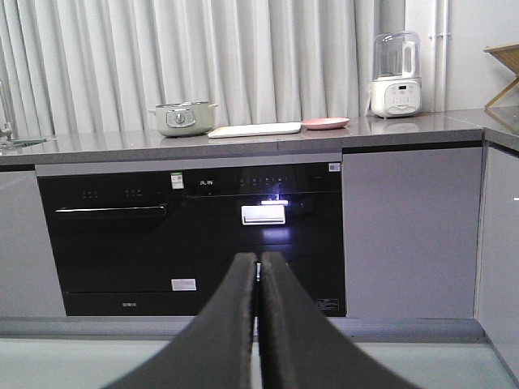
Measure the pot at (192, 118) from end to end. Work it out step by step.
Actual size ≈ 24.3 cm
Edges: (156, 121), (213, 117)
Apparent size = √((213 - 156)² + (121 - 117)²) = 57 px
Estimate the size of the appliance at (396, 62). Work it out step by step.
Actual size ≈ 36.1 cm
Edges: (396, 33), (396, 116)
Apparent size = 116 - 33 = 83 px
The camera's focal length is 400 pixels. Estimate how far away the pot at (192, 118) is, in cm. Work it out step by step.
Depth = focal length · actual size / apparent size = 400 · 24.3 / 57 = 170.5 cm
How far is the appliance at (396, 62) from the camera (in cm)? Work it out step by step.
Depth = focal length · actual size / apparent size = 400 · 36.1 / 83 = 174.0 cm
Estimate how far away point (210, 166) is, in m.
1.50
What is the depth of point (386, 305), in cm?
157.2
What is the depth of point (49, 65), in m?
2.14
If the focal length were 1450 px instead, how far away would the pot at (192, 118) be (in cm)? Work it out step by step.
Depth = focal length · actual size / apparent size = 1450 · 24.3 / 57 = 618.2 cm
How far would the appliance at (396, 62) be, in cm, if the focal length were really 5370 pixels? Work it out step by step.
Depth = focal length · actual size / apparent size = 5370 · 36.1 / 83 = 2335.6 cm
